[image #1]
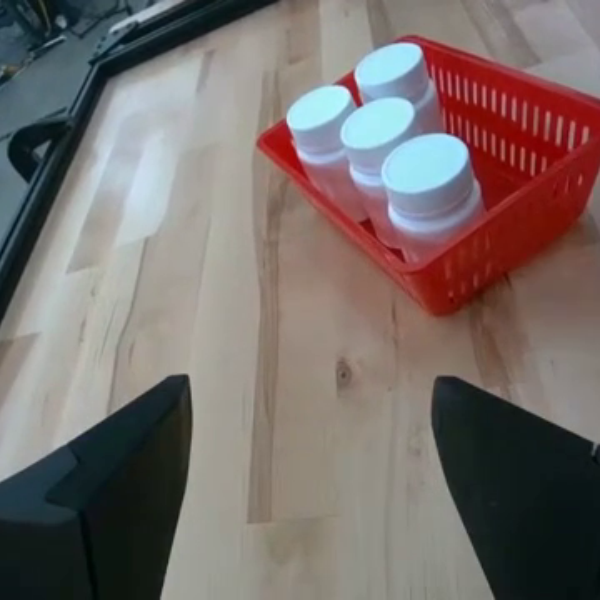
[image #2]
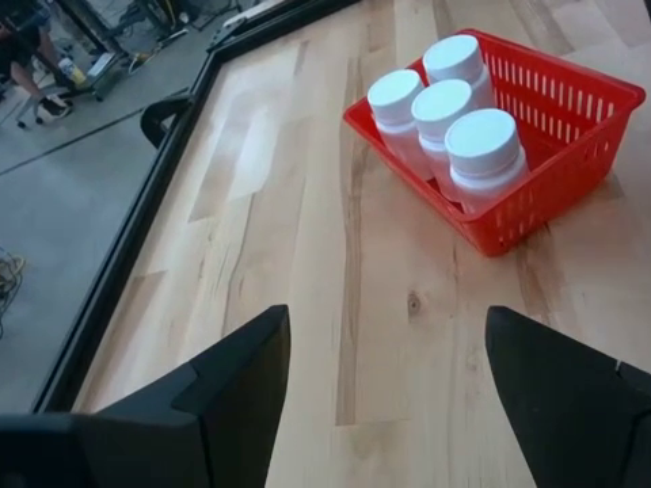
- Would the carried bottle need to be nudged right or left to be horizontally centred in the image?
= left
